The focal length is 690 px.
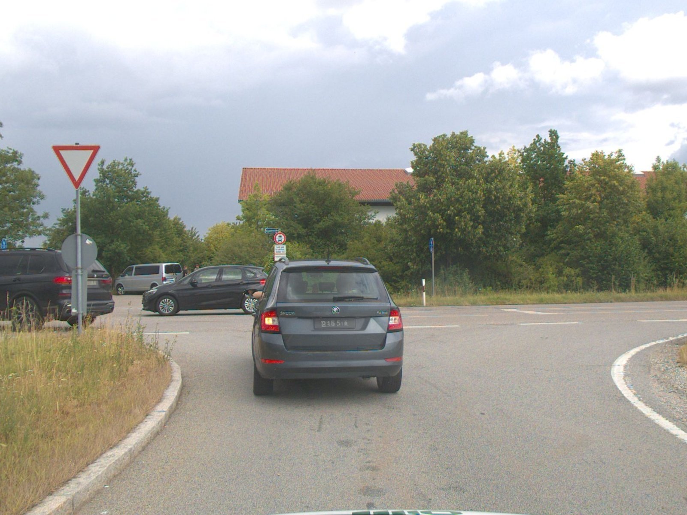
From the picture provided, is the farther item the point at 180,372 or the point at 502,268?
the point at 502,268

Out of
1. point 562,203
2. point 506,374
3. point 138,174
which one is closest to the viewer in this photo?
point 506,374

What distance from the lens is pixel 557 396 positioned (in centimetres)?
761

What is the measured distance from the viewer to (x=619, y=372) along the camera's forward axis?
29.5 feet

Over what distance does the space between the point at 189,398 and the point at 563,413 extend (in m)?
3.89

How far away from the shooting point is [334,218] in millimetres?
40682

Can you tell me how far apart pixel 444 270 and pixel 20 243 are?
2126 centimetres

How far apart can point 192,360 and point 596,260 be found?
96.6 feet

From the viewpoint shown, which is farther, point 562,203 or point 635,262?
point 562,203

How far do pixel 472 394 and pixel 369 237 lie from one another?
34.0m

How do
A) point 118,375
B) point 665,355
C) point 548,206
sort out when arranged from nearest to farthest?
point 118,375
point 665,355
point 548,206

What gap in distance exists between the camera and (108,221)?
47969mm

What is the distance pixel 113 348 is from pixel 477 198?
26.8 meters

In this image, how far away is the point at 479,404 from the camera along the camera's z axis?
7246mm

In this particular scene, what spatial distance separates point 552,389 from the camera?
804cm

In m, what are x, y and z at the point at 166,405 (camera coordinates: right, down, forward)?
(-1.68, 1.34, 6.68)

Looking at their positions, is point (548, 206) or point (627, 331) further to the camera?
point (548, 206)

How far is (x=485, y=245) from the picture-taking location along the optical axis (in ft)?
118

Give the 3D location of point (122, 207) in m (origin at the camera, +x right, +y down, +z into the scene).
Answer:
(-15.82, -3.38, 50.33)

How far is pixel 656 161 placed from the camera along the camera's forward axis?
44.9 meters

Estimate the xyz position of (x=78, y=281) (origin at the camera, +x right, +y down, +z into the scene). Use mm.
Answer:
(-5945, 512, 15840)

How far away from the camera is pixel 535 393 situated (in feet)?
25.5

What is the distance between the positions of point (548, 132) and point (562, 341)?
35.1 m
